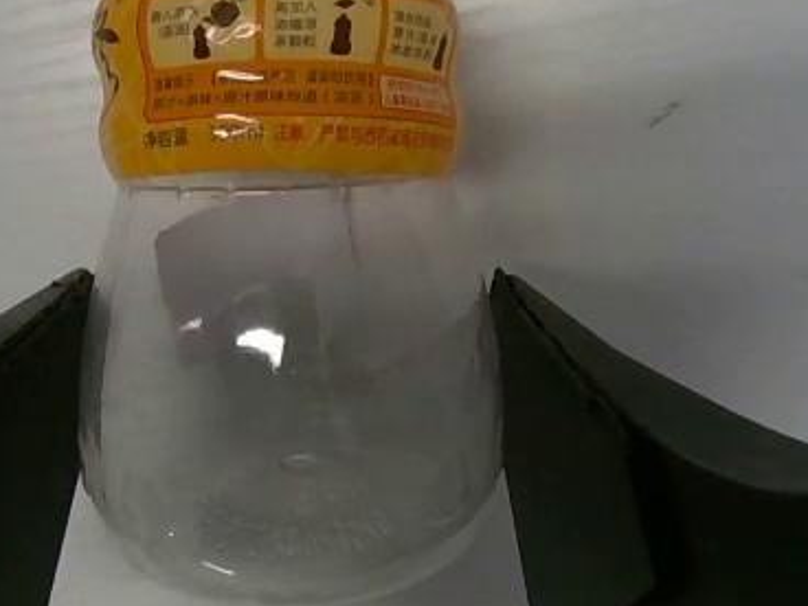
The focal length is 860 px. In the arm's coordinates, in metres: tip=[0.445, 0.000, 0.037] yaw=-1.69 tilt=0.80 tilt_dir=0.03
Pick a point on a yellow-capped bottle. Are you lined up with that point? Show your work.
Yellow-capped bottle: at (293, 407)
Going straight down, the gripper lands at: (298, 295)
Error right in the image ≈ 0.005 m
Error up in the image ≈ -0.009 m
Image right, in the arm's axes = (cos(yaw), sin(yaw)) = (cos(-1.69), sin(-1.69)) = (-0.119, -0.993)
Image up, in the arm's axes = (-sin(yaw), cos(yaw)) = (0.993, -0.119)
Move = error right × image right + error up × image up = 0.005 × (-0.119, -0.993) + (-0.009) × (0.993, -0.119) = (-0.010, -0.004) m
Target = tip + move = (0.445, 0.000) + (-0.010, -0.004) = (0.435, -0.004) m
Distance to move = √((-0.010)² + (-0.004)²) = 0.011 m
Lined up (within 0.02 m)? 0.011 < 0.02, so yes
